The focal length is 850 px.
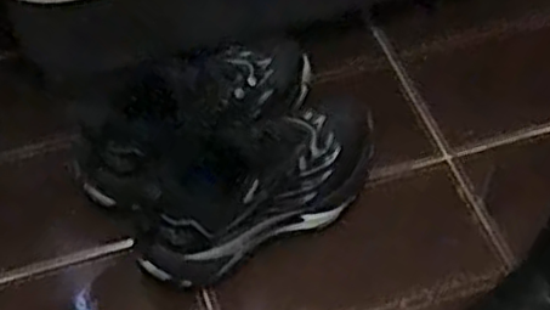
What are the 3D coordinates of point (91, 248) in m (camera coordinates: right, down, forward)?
(-0.187, 0.095, 0.857)

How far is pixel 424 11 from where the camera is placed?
1.040 metres

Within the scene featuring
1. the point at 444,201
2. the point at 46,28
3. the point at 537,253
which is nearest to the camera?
the point at 537,253

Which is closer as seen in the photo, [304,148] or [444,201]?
[304,148]

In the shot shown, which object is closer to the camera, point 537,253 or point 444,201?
point 537,253

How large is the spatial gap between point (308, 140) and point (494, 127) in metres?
0.275

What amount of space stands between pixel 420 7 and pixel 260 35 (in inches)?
8.82

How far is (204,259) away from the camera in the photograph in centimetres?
79.6

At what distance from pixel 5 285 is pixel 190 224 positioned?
0.216 metres

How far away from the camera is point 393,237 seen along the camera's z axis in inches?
35.97

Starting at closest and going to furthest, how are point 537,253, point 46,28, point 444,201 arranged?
1. point 537,253
2. point 46,28
3. point 444,201

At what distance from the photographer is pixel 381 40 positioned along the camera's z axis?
1008mm

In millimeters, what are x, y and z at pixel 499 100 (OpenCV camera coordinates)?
(264, -64, 1009)

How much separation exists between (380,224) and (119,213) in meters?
0.276

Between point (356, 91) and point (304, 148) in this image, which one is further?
point (356, 91)

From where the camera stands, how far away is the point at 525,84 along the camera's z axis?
1017 mm

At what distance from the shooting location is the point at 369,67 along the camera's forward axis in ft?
3.258

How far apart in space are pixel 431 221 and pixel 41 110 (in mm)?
431

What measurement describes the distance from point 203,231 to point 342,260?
0.575ft

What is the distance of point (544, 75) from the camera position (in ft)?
3.352

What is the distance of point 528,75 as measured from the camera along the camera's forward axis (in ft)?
3.335

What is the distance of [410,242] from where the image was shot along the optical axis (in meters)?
0.918

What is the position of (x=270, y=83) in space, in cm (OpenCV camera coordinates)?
(-0.5, -7.7, 90.8)
